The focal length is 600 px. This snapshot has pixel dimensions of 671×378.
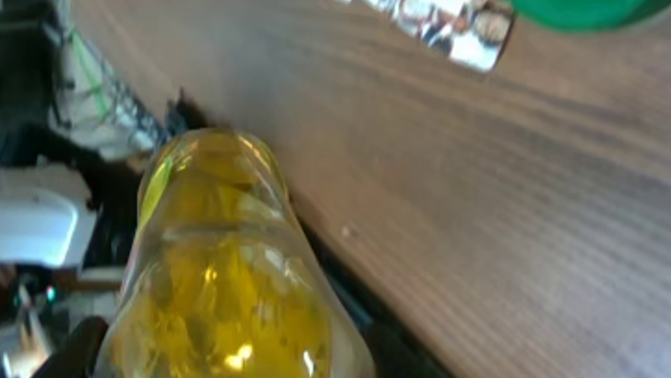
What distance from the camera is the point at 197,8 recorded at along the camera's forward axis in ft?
1.898

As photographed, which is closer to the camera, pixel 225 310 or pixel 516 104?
pixel 225 310

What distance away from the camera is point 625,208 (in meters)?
0.299

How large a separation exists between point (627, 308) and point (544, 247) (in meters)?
0.047

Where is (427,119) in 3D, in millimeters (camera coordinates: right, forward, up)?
(55, 380, 44)

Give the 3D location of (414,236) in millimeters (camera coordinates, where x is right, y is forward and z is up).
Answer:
(50, 409, -30)

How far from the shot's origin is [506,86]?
0.333m

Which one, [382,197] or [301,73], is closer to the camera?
[382,197]

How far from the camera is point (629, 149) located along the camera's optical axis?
0.292 metres

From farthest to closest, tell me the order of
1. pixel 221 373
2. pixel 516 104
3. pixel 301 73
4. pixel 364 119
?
pixel 301 73 → pixel 364 119 → pixel 516 104 → pixel 221 373

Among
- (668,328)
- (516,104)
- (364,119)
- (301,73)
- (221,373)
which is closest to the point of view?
(221,373)

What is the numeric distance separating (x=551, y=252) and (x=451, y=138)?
84mm

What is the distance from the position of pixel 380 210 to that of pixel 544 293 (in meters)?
0.124

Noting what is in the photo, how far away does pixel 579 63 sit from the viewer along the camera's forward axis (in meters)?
0.300

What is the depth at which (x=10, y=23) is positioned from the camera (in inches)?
125.39

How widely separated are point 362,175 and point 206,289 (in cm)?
34.8

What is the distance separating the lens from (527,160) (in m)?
0.333

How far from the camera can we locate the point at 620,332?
12.43 inches

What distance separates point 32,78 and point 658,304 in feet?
12.122

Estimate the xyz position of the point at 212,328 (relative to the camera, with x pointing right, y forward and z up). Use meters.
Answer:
(-0.018, 0.088, -0.020)

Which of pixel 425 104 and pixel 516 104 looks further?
pixel 425 104

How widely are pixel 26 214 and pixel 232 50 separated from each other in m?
0.237

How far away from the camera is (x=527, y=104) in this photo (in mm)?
326
